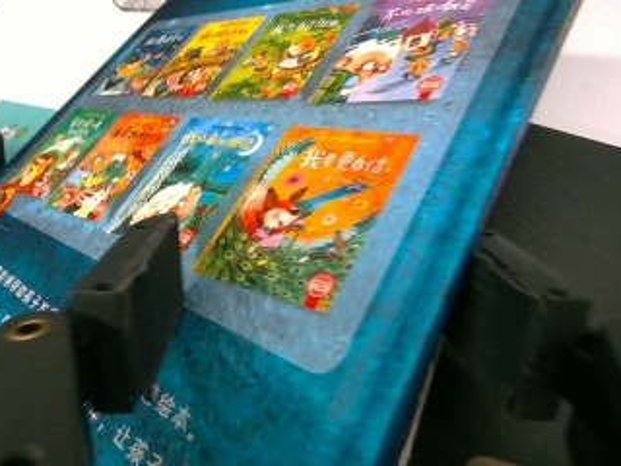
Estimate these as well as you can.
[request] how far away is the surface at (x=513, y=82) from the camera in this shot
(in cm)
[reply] 10.1 cm.
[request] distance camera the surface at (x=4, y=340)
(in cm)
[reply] 5.9 cm.
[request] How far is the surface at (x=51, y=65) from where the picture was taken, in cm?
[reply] 31.4 cm.
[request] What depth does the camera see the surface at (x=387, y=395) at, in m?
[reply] 0.072 m.
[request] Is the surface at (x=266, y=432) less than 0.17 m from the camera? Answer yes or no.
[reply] Yes.
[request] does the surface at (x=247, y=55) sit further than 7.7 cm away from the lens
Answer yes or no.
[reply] Yes.
